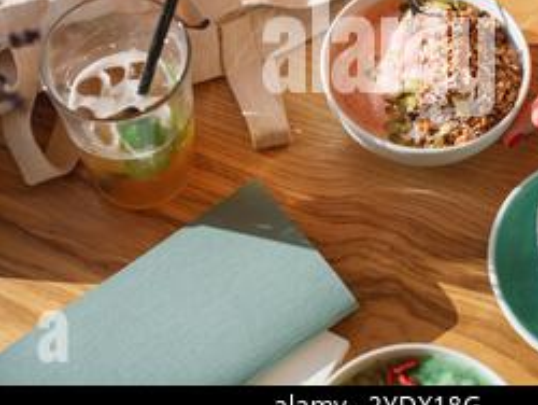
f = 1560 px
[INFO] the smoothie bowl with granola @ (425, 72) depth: 38.6 inches.
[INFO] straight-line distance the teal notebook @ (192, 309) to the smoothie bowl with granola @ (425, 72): 8.1 inches.
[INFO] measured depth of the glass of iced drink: 37.2 inches.
